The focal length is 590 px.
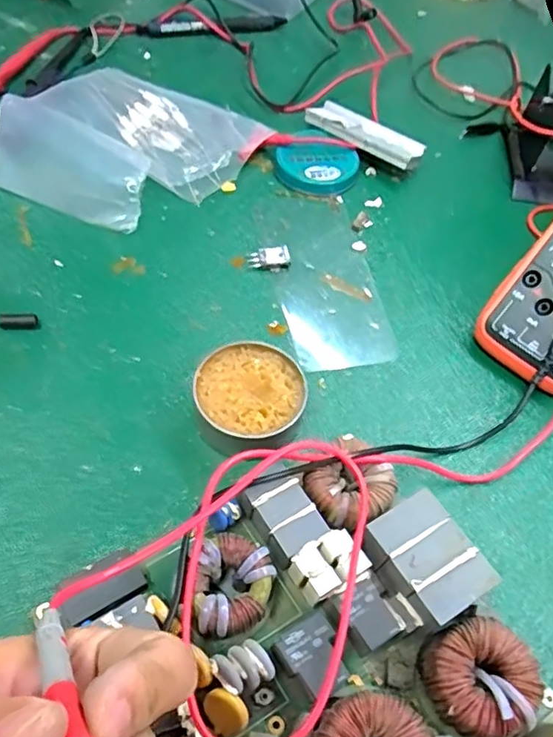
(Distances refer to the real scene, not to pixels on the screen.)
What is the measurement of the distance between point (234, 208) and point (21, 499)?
261mm

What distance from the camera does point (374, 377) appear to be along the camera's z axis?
14.95 inches

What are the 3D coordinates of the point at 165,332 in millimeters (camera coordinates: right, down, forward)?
(-72, -22, 384)

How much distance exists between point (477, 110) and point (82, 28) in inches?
14.23

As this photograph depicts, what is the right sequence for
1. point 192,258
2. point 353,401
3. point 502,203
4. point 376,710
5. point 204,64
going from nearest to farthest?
point 376,710, point 353,401, point 192,258, point 502,203, point 204,64

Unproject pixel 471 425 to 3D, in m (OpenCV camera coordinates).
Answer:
(0.120, 0.036, 0.369)

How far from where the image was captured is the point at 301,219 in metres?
0.45

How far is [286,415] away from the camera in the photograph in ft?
1.07

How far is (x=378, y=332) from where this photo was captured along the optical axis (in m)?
0.40

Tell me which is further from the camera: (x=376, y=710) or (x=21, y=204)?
(x=21, y=204)

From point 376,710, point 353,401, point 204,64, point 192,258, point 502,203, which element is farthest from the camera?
point 204,64

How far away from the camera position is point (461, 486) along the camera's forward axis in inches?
13.52

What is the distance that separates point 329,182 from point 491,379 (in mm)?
196

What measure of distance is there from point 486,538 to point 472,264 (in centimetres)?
20.9

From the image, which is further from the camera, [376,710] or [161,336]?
[161,336]

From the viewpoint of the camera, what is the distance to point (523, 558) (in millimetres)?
319

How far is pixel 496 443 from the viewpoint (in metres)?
0.36

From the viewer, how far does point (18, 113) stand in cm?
44.4

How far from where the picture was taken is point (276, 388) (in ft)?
1.11

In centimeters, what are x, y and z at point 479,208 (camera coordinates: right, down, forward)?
(15.7, -12.1, 47.9)

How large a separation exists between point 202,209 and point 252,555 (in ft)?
0.91

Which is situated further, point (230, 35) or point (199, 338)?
point (230, 35)

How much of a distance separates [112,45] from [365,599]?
0.52 meters
